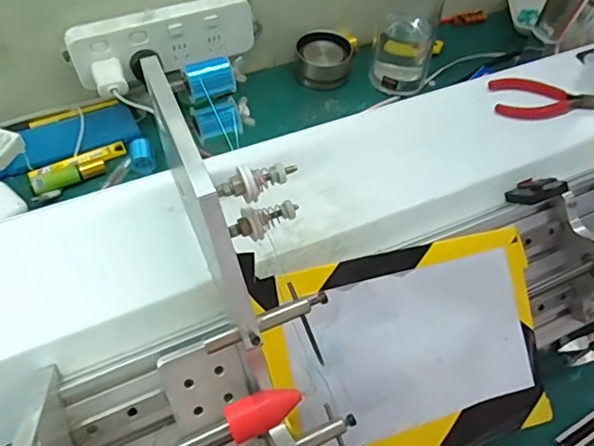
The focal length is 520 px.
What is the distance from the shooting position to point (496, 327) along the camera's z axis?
0.393m

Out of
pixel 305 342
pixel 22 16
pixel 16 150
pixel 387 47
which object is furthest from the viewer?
pixel 387 47

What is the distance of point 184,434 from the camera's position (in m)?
0.350

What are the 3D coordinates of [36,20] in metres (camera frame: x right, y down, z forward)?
(-0.272, -0.213, 0.547)

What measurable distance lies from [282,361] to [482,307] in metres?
0.153

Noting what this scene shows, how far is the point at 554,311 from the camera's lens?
0.480 metres

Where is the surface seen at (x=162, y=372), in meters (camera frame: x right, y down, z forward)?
(-0.083, 0.093, 0.338)

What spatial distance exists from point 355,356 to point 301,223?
107 mm

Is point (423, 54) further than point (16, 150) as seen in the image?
Yes

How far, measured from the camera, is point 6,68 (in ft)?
1.882

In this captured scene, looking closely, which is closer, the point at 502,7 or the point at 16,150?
the point at 16,150

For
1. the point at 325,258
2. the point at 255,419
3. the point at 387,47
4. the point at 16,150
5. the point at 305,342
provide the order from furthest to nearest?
the point at 387,47 > the point at 16,150 > the point at 325,258 > the point at 305,342 > the point at 255,419

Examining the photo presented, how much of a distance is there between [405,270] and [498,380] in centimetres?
11.0

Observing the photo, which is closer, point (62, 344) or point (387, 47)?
point (62, 344)

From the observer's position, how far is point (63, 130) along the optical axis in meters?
0.640

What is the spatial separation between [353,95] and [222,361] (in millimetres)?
444

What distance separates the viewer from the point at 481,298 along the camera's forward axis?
1.273ft

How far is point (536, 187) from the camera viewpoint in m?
0.430

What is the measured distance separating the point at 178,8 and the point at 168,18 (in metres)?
0.016

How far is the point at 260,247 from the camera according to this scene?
0.395 meters

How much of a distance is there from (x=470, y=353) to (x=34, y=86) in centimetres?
53.7

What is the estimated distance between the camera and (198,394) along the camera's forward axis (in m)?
0.347

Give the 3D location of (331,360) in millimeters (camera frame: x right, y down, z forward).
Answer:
(24, 94, 365)
